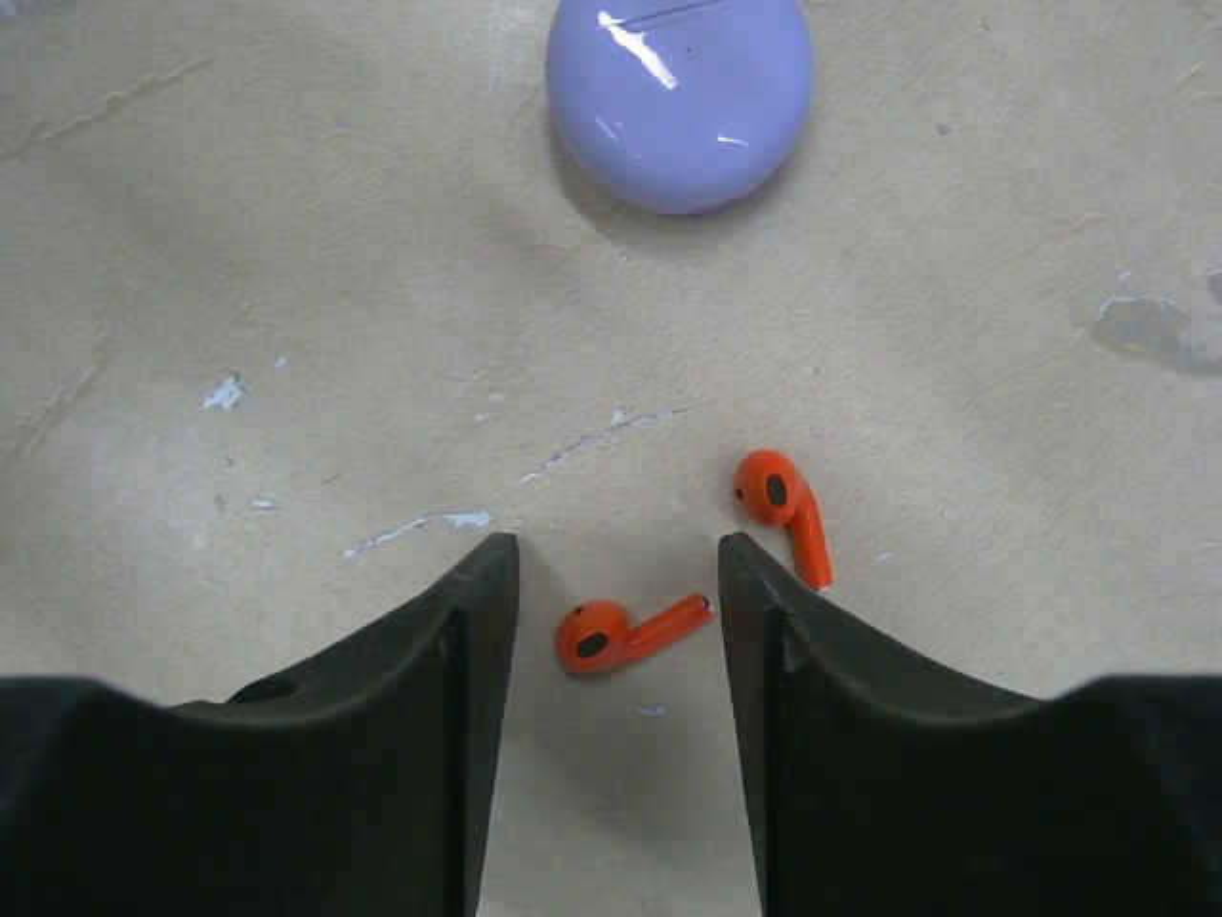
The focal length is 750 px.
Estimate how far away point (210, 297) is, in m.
0.15
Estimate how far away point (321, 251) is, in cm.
14.7
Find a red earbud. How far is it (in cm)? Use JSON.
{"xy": [774, 491], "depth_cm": 14.6}
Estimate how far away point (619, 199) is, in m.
0.15
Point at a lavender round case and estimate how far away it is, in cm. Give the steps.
Location: (680, 96)
Edges: (552, 106), (808, 106)
Size in pixels = 808 − 552 = 256 px
True size ≈ 4.6 cm
Depth = focal length × true size ÷ size in pixels = 750 × 4.6 ÷ 256 = 13.5 cm
